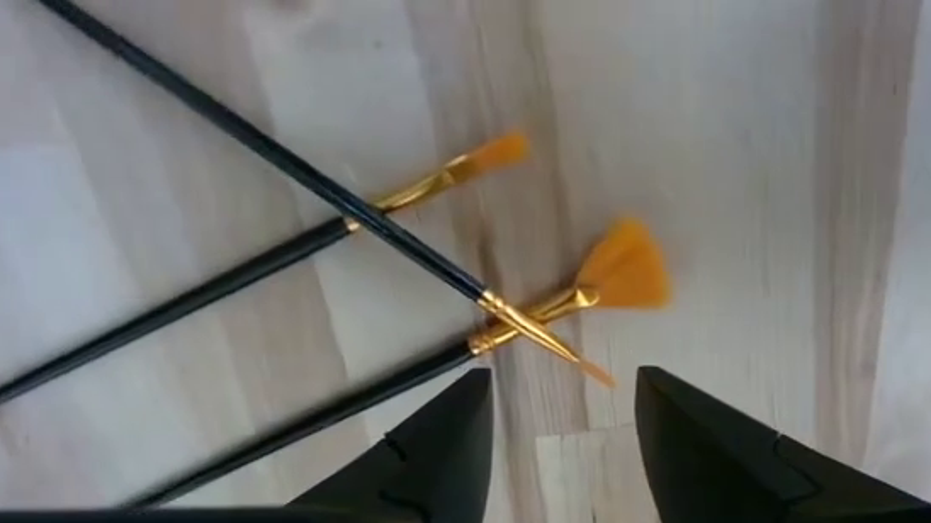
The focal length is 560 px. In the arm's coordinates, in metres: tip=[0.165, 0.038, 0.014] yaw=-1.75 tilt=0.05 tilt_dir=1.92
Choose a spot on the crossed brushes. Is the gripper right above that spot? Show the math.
Crossed brushes: pixel (524, 325)
Going straight down, the gripper lands at: (571, 337)
Error right in the picture ≈ -0.012 m
Error up in the picture ≈ 0.004 m
Picture right, in the arm's axes = (cos(yaw), sin(yaw)) = (cos(-1.75), sin(-1.75)) = (-0.178, -0.984)
Picture up, in the arm's axes = (-sin(yaw), cos(yaw)) = (0.984, -0.178)
Move = error right × picture right + error up × picture up = -0.012 × (-0.178, -0.984) + 0.004 × (0.984, -0.178) = (0.006, 0.011) m
Goal = tip + move = (0.165, 0.038) + (0.006, 0.011) = (0.171, 0.049) m
Length of the move = √(0.006² + 0.011²) = 0.013 m
Lined up (within 0.02 m)? 0.013 < 0.02, so yes
